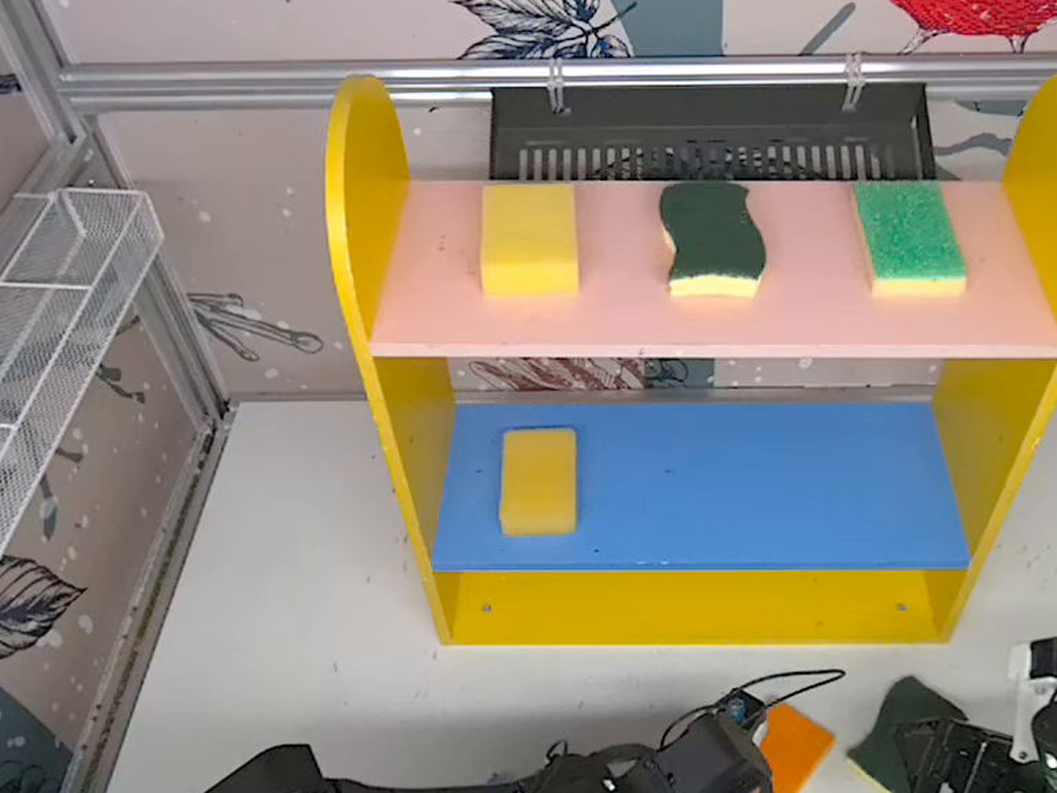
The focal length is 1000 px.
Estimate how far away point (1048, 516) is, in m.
1.11
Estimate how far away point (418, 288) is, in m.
0.74
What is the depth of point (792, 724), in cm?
93.2
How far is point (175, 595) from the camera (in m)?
1.06
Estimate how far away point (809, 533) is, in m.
0.92
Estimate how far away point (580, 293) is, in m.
0.73
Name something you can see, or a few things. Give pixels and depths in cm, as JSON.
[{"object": "yellow orange-tinted sponge", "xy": [537, 465], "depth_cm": 94.6}]
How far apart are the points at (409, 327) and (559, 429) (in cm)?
28.8
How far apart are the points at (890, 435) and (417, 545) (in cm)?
47.3
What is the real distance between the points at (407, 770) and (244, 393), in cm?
60.0
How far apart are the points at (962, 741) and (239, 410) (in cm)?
93.0
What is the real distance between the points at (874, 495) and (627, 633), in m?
0.28
